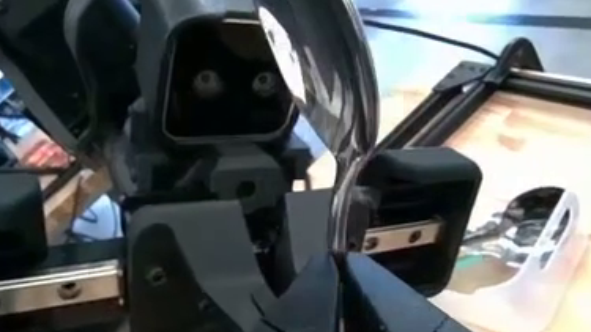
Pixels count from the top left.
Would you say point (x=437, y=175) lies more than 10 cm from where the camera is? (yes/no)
yes
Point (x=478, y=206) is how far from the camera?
53.7 cm
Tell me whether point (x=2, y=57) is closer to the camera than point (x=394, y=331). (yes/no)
no
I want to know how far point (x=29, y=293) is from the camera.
13.5 cm
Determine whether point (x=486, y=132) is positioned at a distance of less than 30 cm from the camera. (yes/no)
no
